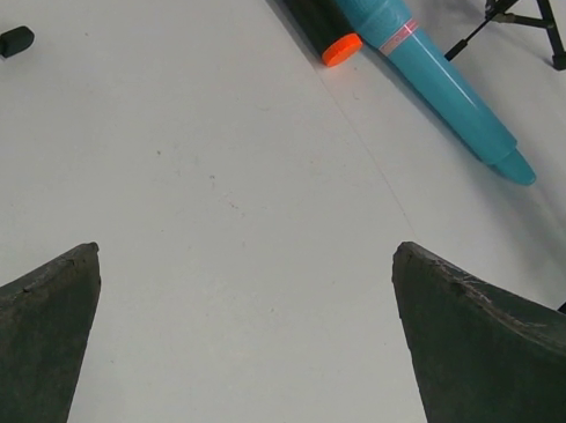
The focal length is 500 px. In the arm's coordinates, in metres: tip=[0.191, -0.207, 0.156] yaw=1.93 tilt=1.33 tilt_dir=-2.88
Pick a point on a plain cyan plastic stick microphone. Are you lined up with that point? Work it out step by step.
Plain cyan plastic stick microphone: pixel (375, 8)
Going straight down, the gripper lands at: (145, 335)
Error right in the image ≈ 0.155 m
Error up in the image ≈ 0.263 m
Image right, in the arm's axes = (cos(yaw), sin(yaw)) = (cos(1.93), sin(1.93)) = (-0.352, 0.936)
Image up, in the arm's axes = (-sin(yaw), cos(yaw)) = (-0.936, -0.352)
Move = error right × image right + error up × image up = 0.155 × (-0.352, 0.936) + 0.263 × (-0.936, -0.352) = (-0.301, 0.053) m
Goal = tip + move = (0.191, -0.207) + (-0.301, 0.053) = (-0.110, -0.154) m
Distance to move = √((-0.301)² + 0.053²) = 0.306 m
Lined up (within 0.02 m)? 0.306 ≥ 0.02, so no
